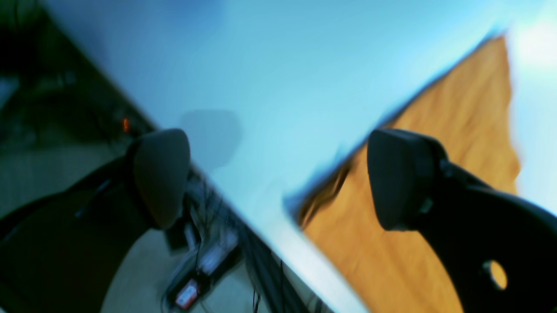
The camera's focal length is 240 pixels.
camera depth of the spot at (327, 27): 19.9 centimeters
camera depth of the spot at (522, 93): 31.5 centimeters
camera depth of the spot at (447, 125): 27.0 centimeters
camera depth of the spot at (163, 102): 16.1 centimeters
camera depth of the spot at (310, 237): 22.4 centimeters
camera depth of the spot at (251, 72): 18.1 centimeters
